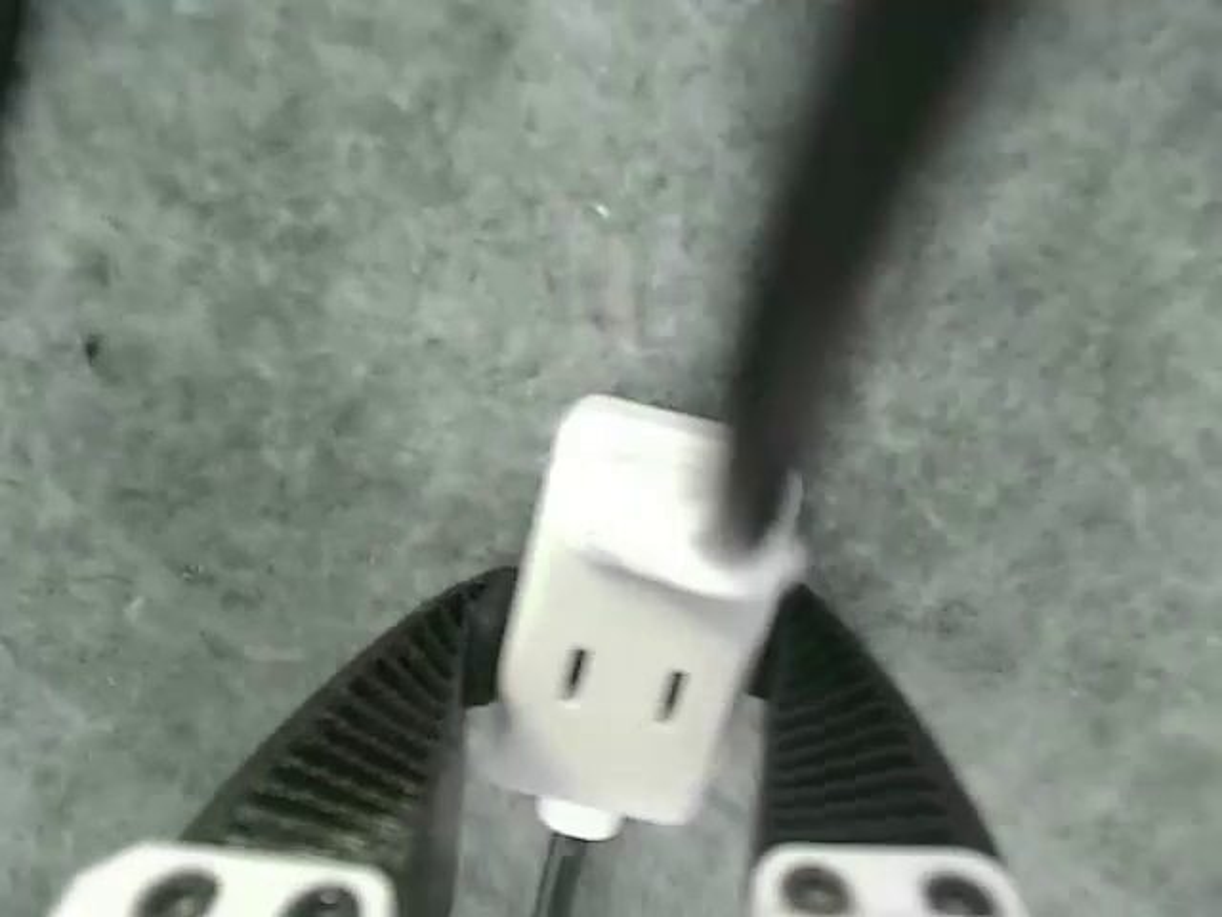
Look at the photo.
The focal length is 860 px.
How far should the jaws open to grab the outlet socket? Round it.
3 centimetres
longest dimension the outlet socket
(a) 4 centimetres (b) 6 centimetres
b
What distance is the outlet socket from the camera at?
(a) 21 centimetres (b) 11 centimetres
b
